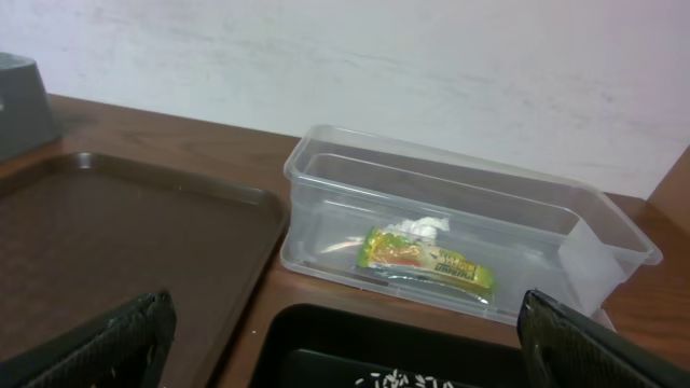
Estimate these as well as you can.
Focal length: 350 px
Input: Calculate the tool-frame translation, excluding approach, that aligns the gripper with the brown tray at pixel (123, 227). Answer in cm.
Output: Move the gripper 21.8cm left and 10.4cm down.
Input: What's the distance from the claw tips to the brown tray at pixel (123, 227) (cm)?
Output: Around 33.0cm, I'd say.
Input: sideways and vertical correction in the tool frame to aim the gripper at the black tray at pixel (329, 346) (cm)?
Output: Go 1.0cm left and 14.4cm down.
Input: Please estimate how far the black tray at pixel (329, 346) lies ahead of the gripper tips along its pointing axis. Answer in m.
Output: Approximately 0.120m.
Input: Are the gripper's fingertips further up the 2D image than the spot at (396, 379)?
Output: Yes.
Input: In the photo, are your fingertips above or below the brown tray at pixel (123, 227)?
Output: In the photo, the fingertips are below the brown tray at pixel (123, 227).
